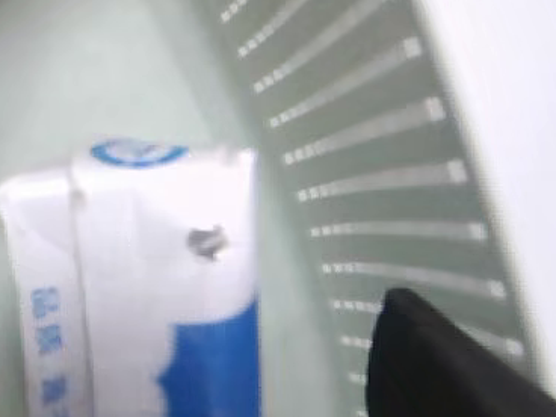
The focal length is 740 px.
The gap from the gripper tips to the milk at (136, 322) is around 1.2 cm.
